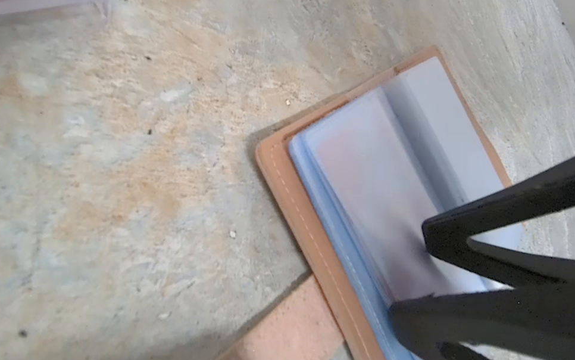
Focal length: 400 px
How much distance separates the camera from the spot at pixel [31, 250]? In cm, please. Digits only.
8
Quick sanity check: the spot at pixel [147, 5] more than 6 cm out from the camera? Answer yes or no.
Yes
What distance separates the spot at pixel [562, 359] from the camera? In cm, please. Digits only.
9
Of the two, the spot at pixel [356, 61] and the spot at pixel [35, 350], which one is farther back?
spot at pixel [356, 61]
The spot at pixel [167, 224] closer than 20 cm to the lens? Answer yes or no.
Yes
Depth estimate for the spot at pixel [83, 171], please. In cm, please. Digits only.
9
